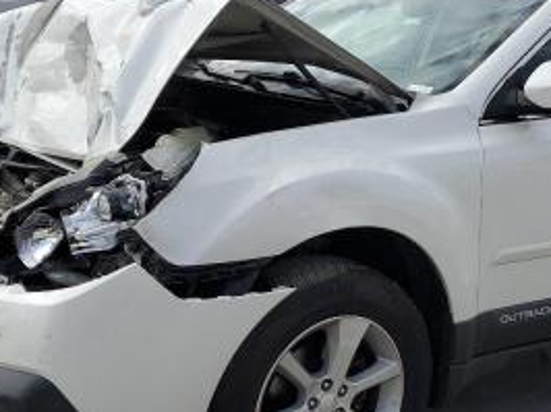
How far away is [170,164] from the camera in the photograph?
10.4ft

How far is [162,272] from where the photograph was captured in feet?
9.64

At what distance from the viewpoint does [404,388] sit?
3.39m

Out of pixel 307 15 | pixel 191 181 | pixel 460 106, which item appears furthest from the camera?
pixel 307 15

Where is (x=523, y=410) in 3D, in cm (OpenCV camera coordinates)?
(97, 81, 436)

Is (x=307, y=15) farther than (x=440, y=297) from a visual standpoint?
Yes

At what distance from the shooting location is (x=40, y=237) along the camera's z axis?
117 inches

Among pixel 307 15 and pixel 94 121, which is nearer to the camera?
pixel 94 121

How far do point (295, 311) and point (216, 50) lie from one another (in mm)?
914

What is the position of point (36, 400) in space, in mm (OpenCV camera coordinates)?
(-570, 468, 2755)

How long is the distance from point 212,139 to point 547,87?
104cm

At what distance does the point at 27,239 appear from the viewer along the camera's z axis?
3.00 metres

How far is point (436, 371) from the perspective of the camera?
3622mm

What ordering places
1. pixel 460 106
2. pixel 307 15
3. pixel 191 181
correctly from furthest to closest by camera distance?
pixel 307 15, pixel 460 106, pixel 191 181

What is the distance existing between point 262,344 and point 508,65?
1310 millimetres

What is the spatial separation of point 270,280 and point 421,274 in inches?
23.6

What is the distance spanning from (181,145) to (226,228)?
1.36 ft

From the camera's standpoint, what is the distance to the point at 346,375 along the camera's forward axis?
10.9ft

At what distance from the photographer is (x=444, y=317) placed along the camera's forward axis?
3.54 m

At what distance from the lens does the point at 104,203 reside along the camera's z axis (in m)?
2.97

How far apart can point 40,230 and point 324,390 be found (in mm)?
908

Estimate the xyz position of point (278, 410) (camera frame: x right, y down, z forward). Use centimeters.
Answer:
(1, 59, 325)

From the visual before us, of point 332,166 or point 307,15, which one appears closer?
point 332,166
